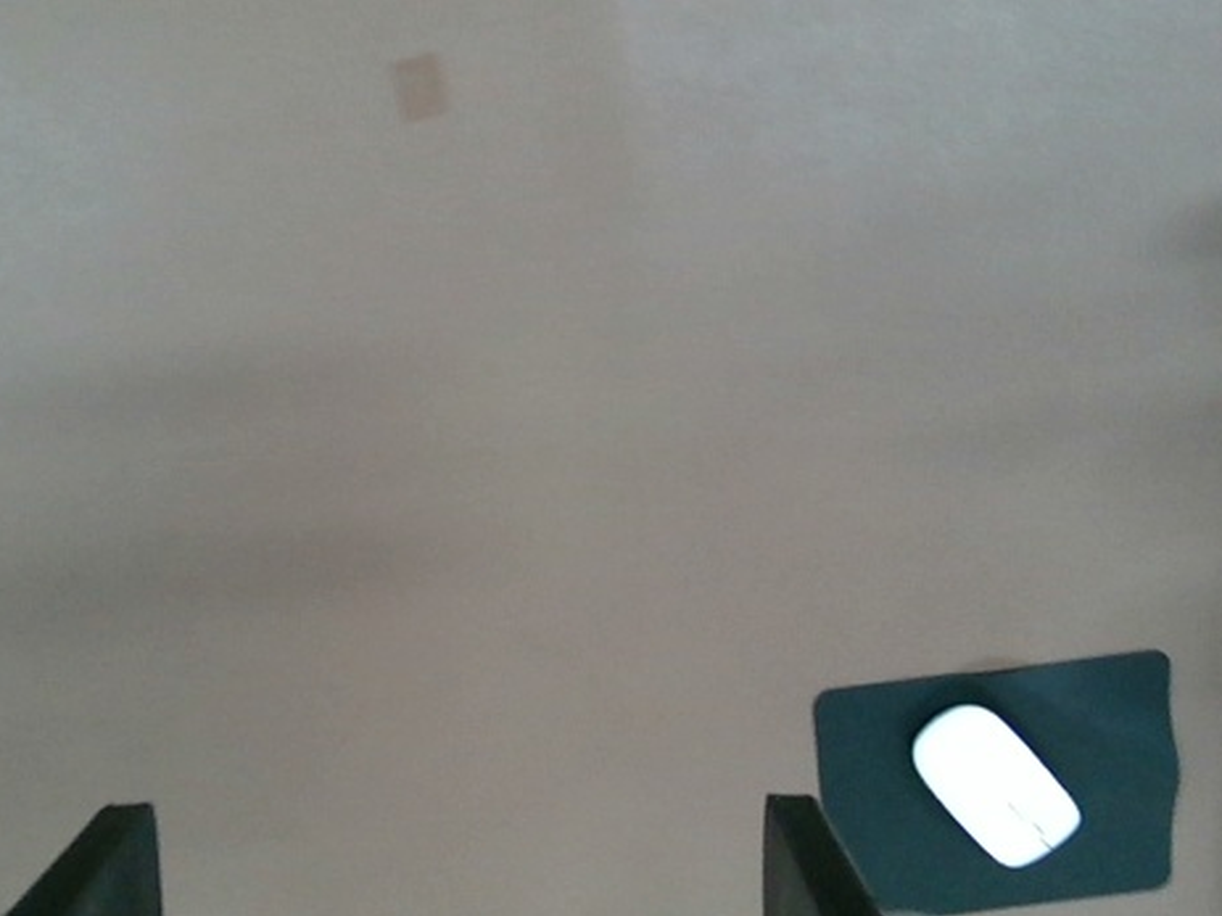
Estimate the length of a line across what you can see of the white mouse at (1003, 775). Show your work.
True size ≈ 5.5 cm
Edges: (956, 817), (1030, 752)
Apparent size = √((1030 - 956)² + (817 - 752)²) = 98 px
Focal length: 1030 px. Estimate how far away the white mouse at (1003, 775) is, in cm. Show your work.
Depth = focal length × true size / apparent size = 1030 × 5.5 / 98 = 57.8 cm
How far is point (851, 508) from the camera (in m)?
0.56
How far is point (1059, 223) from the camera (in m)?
0.52
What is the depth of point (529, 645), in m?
0.58
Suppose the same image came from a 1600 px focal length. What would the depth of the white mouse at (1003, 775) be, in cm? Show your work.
Depth = focal length × true size / apparent size = 1600 × 5.5 / 98 = 89.8 cm
